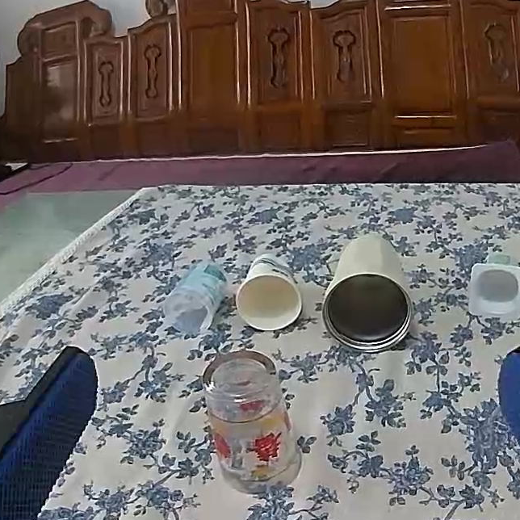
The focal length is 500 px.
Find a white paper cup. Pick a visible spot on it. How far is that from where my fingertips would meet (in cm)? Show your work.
Where the fingertips would meet: at (301, 351), depth ≈ 12.9 cm
White paper cup: at (270, 303), depth ≈ 55.2 cm
Forward = object depth − fingertip depth = 55.2 − 12.9 = 42.3 cm
Right of the fingertips ≈ -3.1 cm
Down from the fingertips ≈ 6.3 cm
Distance = √(forward² + right² + down²) = √(42.3² + (-3.1)² + 6.3²) = 42.9 cm
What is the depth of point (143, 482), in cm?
36.2
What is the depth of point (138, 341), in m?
0.553
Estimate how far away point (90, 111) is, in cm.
184.2
